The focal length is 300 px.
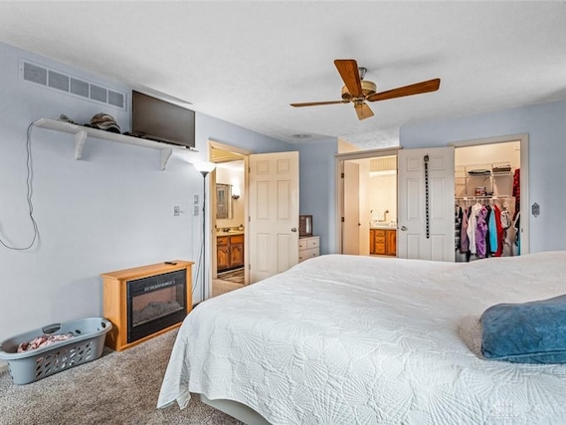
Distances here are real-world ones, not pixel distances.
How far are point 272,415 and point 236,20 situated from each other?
2.25 meters

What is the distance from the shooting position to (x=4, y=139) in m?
2.26

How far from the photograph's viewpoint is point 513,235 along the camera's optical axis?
4.49 m

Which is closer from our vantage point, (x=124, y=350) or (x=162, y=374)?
(x=162, y=374)

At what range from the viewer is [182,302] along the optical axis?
3.23 metres

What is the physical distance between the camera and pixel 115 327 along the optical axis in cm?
263

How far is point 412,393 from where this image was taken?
99 centimetres

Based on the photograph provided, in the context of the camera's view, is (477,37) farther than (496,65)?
No

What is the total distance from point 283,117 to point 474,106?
2.36 metres

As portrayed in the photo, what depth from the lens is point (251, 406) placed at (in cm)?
132

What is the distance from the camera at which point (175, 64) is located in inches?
102

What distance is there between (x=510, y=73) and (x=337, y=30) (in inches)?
71.4

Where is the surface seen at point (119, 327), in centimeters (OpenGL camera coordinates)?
(-141, -100, -261)

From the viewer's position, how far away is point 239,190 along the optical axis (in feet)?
21.7

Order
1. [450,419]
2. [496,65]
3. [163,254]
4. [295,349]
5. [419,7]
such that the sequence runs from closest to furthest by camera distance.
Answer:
1. [450,419]
2. [295,349]
3. [419,7]
4. [496,65]
5. [163,254]

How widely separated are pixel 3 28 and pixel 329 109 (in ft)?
9.91

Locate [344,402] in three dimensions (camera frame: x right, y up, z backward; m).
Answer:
(0.22, -0.69, -1.10)

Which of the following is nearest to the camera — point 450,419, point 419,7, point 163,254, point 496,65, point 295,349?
point 450,419

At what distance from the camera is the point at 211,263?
4006mm

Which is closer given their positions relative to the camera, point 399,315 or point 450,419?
point 450,419

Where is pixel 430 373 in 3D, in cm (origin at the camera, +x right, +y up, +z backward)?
(49, -53, -100)

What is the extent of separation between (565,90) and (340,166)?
9.65 feet

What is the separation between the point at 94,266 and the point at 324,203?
3.68 m
